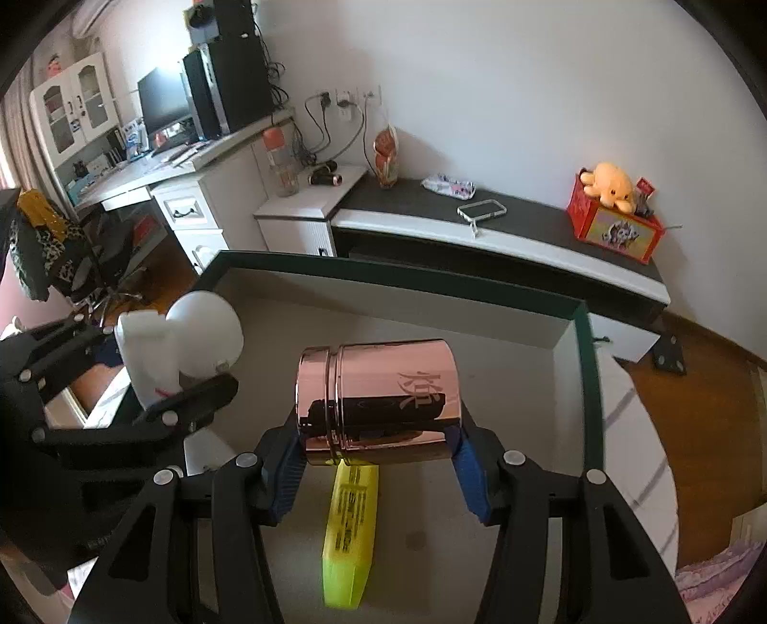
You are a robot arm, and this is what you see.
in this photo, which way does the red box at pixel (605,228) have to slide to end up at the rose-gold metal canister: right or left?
left
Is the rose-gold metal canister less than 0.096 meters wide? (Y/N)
Y
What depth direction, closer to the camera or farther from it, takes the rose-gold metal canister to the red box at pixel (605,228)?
farther
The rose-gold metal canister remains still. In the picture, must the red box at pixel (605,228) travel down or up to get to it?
down
